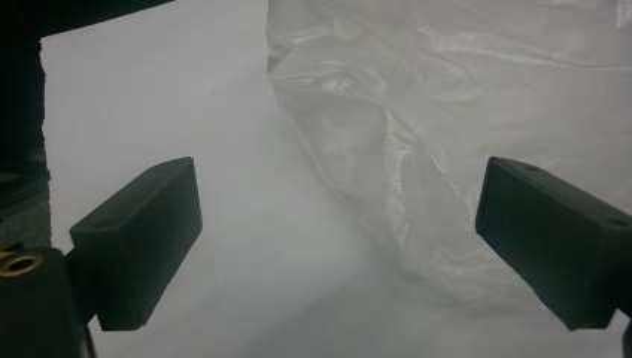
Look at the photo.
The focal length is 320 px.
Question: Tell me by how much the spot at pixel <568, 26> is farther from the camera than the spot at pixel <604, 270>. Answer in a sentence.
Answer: The offset in depth of the spot at pixel <568, 26> relative to the spot at pixel <604, 270> is 3.7cm.

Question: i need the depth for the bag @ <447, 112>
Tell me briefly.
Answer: Along the camera's viewing axis, the bag @ <447, 112> is 13.4cm out.

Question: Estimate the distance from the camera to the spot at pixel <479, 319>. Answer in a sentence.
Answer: From the viewpoint of this photo, the spot at pixel <479, 319> is 11.2cm away.

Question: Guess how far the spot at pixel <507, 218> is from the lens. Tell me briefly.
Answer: The spot at pixel <507, 218> is at a depth of 8.5cm.

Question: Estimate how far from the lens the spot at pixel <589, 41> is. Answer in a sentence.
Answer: Judging by eye, the spot at pixel <589, 41> is 10.0cm from the camera.

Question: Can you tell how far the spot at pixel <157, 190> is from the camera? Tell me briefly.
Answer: The depth of the spot at pixel <157, 190> is 7.6cm.

